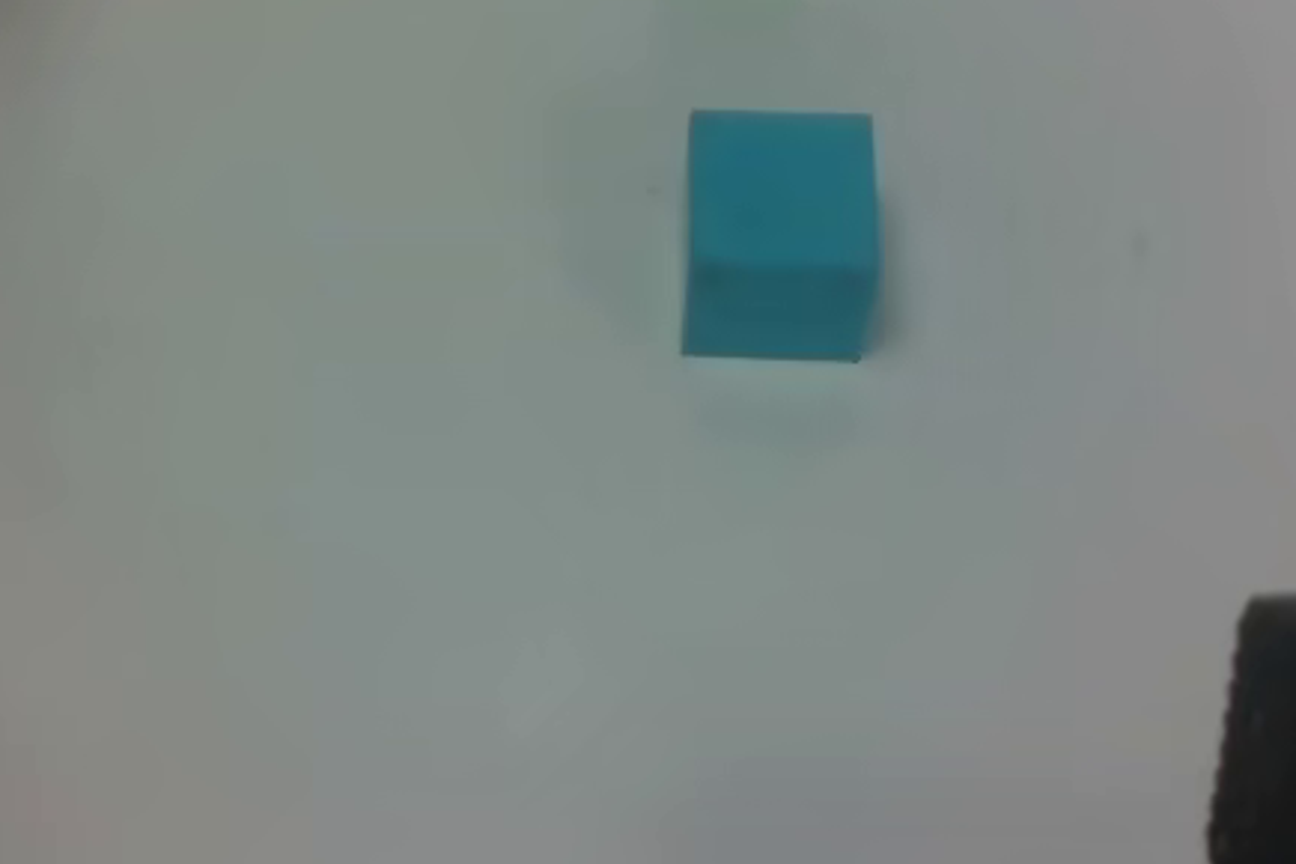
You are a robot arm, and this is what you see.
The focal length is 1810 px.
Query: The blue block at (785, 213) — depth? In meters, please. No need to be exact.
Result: 0.38 meters
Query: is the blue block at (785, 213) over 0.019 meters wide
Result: Yes
